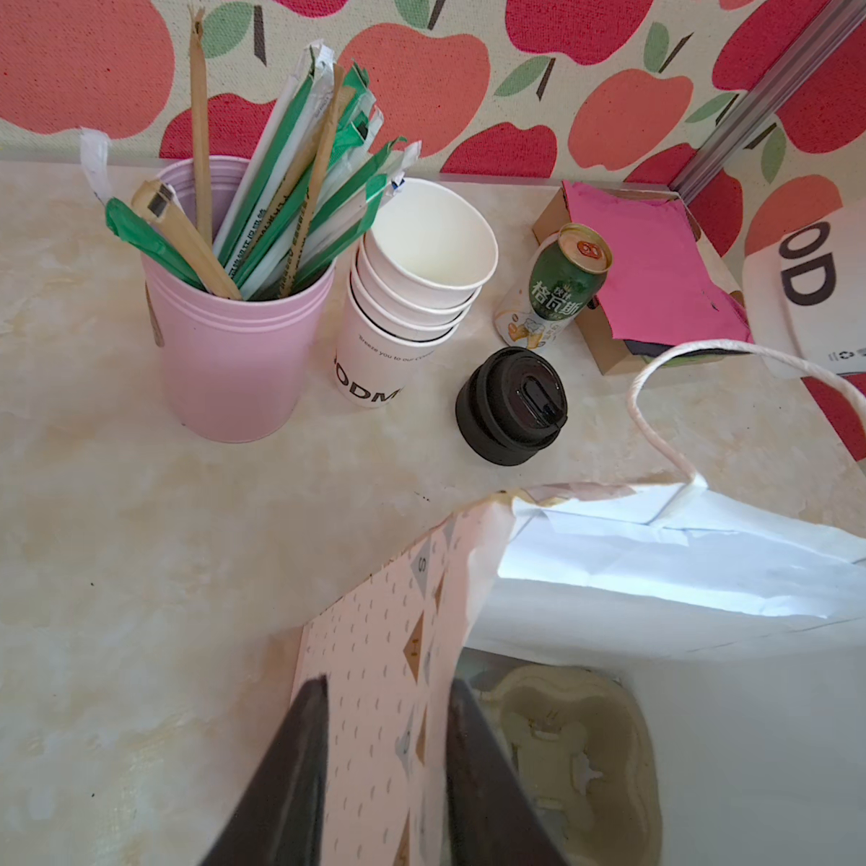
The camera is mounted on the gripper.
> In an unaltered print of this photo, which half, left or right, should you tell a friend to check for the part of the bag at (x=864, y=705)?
right
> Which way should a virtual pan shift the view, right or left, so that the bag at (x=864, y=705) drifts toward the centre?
right
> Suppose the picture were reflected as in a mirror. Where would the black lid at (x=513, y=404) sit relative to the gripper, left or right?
left
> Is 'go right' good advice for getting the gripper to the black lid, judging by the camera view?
yes
